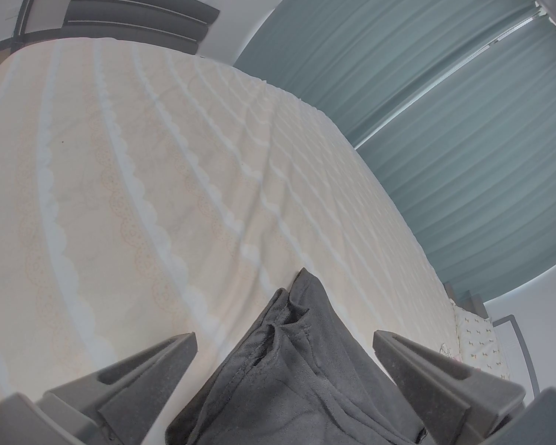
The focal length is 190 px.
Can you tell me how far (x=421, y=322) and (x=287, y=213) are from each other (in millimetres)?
533

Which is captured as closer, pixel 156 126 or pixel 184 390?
pixel 184 390

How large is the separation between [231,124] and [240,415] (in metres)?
0.39

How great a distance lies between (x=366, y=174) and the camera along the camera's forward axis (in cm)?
90.1

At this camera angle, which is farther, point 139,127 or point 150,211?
point 139,127

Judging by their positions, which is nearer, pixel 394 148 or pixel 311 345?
pixel 311 345

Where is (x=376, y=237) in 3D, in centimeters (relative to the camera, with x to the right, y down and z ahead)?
(27.5, 3.8, 49.8)

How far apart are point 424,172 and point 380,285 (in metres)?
1.31

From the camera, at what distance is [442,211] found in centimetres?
120.1

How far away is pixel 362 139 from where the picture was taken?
1.38 m

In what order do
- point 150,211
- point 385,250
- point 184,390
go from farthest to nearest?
point 385,250 → point 150,211 → point 184,390

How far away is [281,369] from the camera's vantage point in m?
0.13

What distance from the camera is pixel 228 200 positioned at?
22.0 centimetres

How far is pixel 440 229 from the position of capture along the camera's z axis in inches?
48.68

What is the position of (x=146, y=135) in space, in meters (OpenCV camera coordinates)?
(-0.152, -0.104, 0.191)

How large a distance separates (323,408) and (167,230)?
208mm

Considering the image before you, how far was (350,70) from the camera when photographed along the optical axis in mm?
1244

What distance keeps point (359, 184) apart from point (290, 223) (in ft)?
1.74

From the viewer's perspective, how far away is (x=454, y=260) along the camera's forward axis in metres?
1.22

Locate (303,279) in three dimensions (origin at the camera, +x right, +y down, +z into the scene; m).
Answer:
(0.028, 0.064, 0.211)

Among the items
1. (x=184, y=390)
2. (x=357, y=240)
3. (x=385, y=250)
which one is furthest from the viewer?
(x=385, y=250)

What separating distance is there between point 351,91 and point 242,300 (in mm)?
1695

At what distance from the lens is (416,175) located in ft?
4.07
